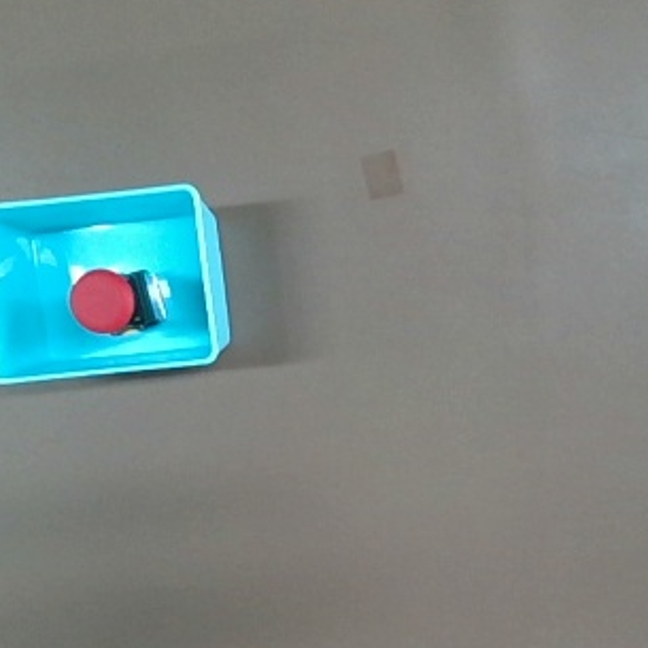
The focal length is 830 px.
Query: Not the length, the width: how wide is the red button, in centimeters?
Result: Maybe 4.0 centimetres.
